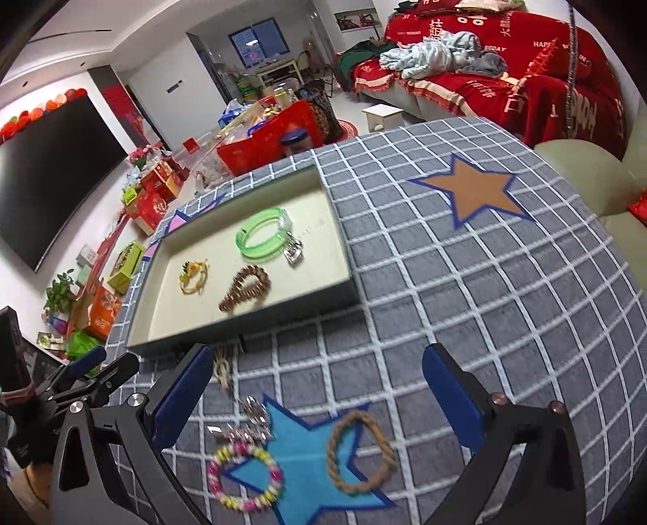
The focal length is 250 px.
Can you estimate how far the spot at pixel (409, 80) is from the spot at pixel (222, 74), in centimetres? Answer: The distance is about 504.6 centimetres.
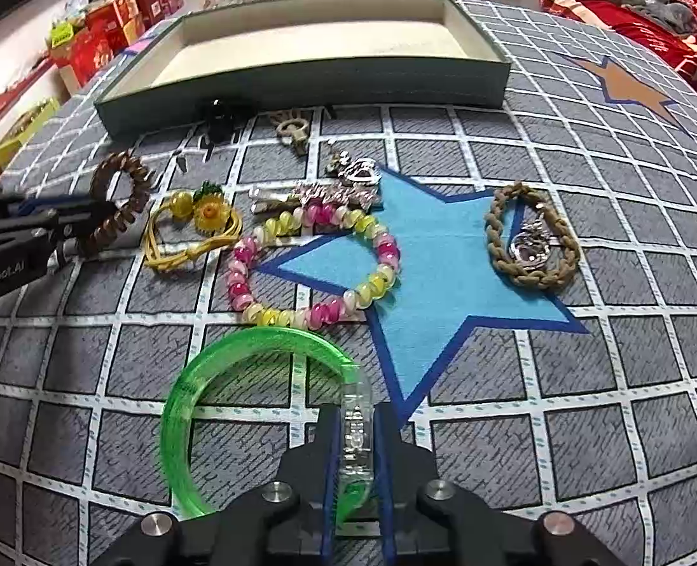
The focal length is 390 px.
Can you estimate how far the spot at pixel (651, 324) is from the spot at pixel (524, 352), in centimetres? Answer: The distance is about 7.4 centimetres.
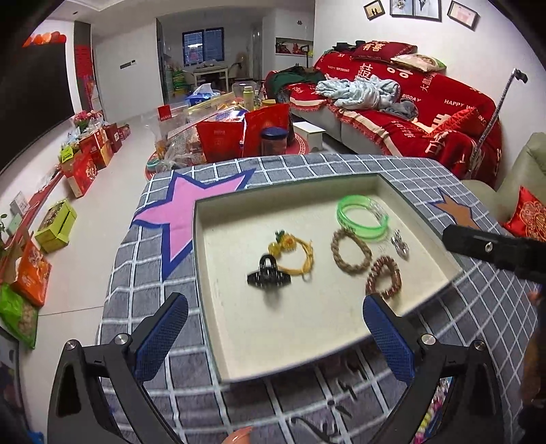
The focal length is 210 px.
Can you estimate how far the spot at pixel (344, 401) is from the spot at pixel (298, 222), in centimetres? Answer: The distance is about 21.3 centimetres.
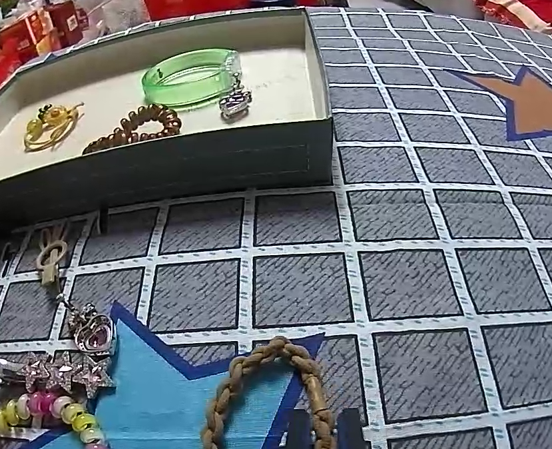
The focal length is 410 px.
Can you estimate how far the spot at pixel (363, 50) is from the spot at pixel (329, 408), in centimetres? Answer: The distance is about 30.7 centimetres.
